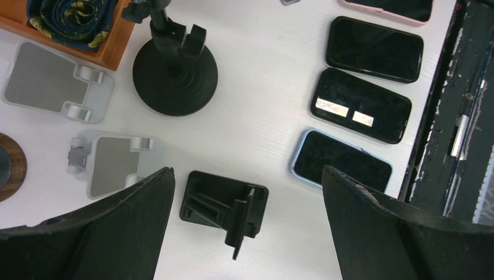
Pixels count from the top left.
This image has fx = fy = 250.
Q1. Which way would a fan aimed from the pink-cased phone at (416, 23) at the dark phone at (323, 151) push the air, right or left as seen by the camera?
A1. Left

Q2. If the dark phone at (323, 151) tows the pink-cased phone at (416, 23) behind it, which way is the pair heading in the image, right or left?
A2. Left

Q3. If the items were listed from top to bottom as they appear in the image, would the pink-cased phone at (416, 23) come before the dark phone at (323, 151)?
A3. Yes

